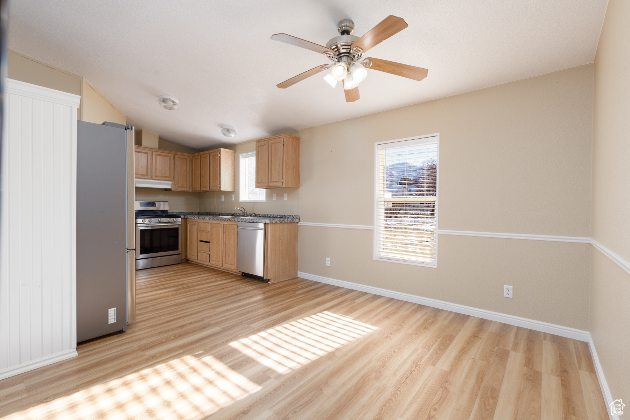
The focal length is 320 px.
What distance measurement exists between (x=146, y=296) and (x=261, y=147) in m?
2.61

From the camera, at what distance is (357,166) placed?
163 inches

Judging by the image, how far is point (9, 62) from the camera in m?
3.08

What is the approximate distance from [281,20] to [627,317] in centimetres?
282

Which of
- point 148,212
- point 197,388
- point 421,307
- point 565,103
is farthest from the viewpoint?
point 148,212

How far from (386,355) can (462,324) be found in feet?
3.32

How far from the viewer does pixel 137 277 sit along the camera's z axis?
15.5 ft

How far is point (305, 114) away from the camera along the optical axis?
420 centimetres

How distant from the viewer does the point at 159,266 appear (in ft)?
17.8

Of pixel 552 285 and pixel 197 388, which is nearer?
pixel 197 388

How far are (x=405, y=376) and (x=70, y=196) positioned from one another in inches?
106

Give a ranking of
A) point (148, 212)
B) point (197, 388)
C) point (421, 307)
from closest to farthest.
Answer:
1. point (197, 388)
2. point (421, 307)
3. point (148, 212)

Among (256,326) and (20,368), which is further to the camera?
(256,326)

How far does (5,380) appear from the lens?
79.6 inches

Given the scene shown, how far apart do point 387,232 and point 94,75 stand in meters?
3.79

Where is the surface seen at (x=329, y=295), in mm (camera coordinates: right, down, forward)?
(175, 1050, 3881)

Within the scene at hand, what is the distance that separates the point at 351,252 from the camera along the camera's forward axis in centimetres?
420

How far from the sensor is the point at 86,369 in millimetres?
2162

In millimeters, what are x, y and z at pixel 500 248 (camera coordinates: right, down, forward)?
(1795, 371, 3051)

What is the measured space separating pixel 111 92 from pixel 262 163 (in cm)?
214

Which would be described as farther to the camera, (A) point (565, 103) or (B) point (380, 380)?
(A) point (565, 103)

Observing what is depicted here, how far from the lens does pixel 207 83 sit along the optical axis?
11.8 feet

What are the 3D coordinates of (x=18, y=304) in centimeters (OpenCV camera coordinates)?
(-197, 63, 209)
